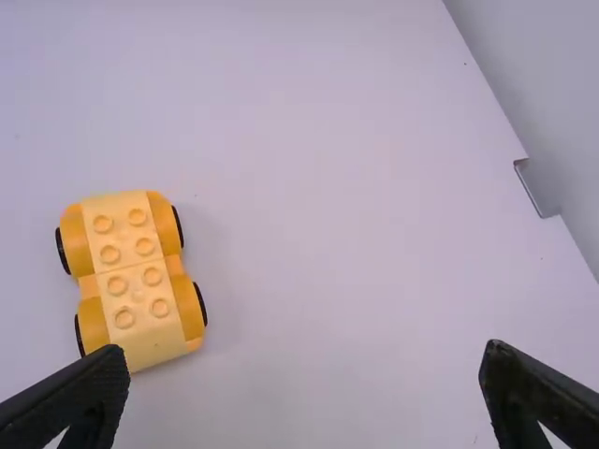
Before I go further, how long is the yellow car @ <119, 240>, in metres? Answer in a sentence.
Lengthwise, the yellow car @ <119, 240> comes in at around 0.088 metres.
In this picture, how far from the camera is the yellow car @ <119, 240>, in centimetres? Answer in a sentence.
Looking through the camera, the yellow car @ <119, 240> is about 17.9 centimetres away.
